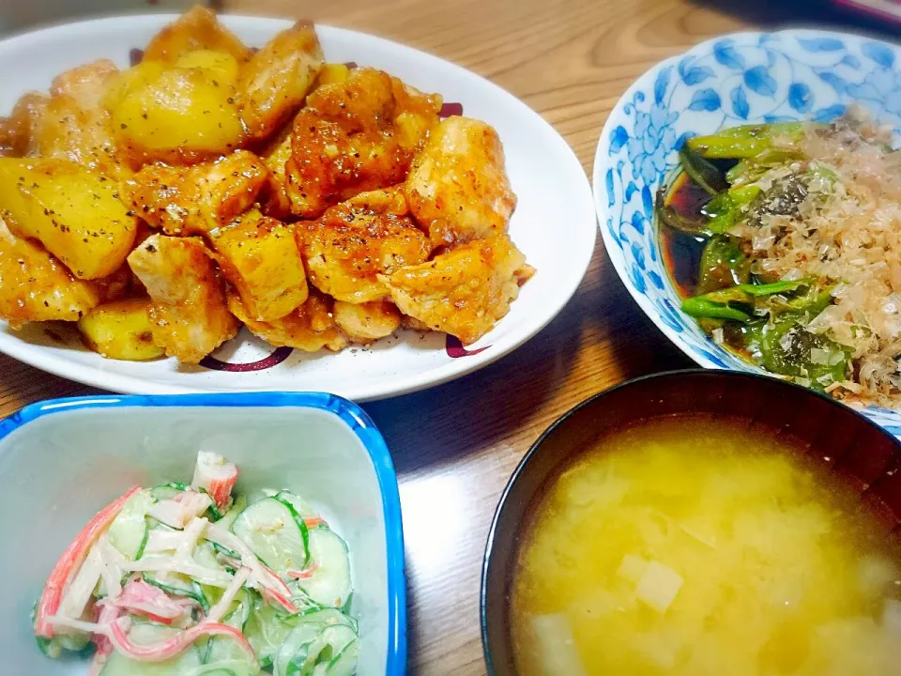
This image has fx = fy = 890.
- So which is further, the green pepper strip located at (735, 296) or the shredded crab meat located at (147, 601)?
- The green pepper strip
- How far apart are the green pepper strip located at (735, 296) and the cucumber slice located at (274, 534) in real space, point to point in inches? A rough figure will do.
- ~7 in
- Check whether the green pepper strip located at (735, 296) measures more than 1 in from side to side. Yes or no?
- No
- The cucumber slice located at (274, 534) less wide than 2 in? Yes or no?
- Yes
